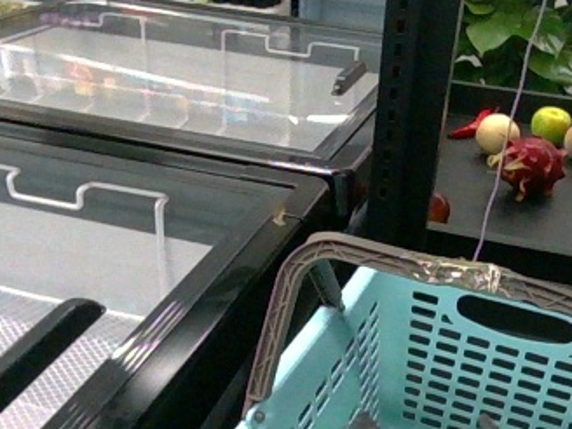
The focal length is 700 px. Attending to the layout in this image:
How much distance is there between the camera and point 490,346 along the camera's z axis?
621mm

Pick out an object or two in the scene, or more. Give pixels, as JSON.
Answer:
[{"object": "basket", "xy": [527, 321]}]

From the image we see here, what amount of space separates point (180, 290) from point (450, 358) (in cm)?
26.2

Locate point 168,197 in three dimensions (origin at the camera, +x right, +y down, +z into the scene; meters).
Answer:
(-0.145, -0.018, 0.897)

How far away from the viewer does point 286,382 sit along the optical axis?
46.8cm

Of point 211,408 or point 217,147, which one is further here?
point 217,147

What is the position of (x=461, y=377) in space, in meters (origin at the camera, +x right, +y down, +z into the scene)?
(0.168, 0.156, 0.645)

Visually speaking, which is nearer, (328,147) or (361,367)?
(361,367)

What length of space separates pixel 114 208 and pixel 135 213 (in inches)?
1.15

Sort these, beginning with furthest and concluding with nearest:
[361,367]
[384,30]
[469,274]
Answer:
[384,30] → [361,367] → [469,274]

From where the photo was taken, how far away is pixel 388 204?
88.6 centimetres

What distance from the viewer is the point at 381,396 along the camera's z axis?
691 mm

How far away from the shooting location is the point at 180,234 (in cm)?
90.3

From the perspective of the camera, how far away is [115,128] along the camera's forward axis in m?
1.011

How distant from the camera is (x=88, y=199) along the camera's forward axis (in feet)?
3.057

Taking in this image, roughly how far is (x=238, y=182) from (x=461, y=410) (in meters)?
0.390

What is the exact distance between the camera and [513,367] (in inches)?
24.33

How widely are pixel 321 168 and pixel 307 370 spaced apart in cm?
44.6
